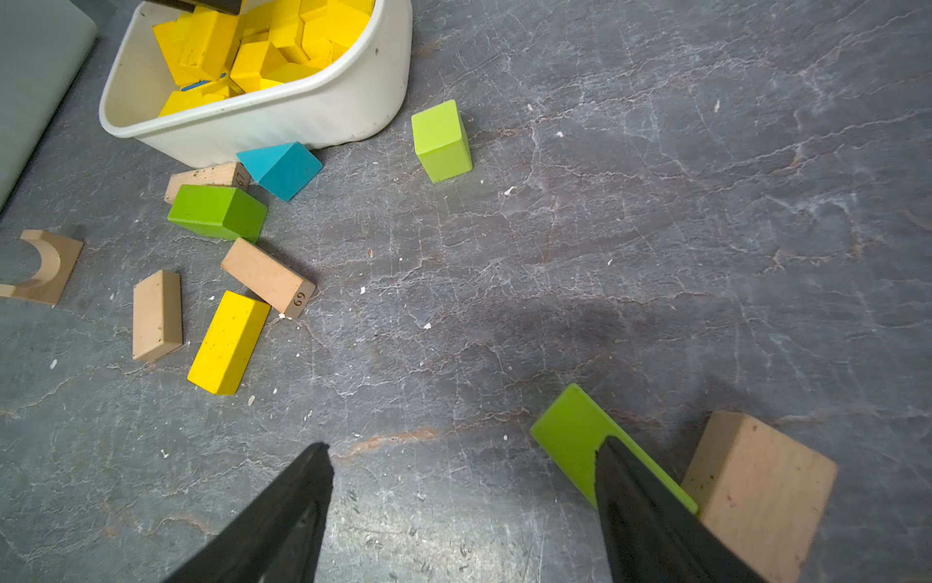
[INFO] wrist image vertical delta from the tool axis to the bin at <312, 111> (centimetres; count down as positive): -8.6
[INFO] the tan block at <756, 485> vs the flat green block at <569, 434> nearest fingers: flat green block
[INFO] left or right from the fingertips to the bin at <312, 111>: left
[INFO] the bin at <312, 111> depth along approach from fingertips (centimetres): 17.6
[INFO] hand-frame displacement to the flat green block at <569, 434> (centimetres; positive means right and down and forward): [4.6, 2.7, 3.4]
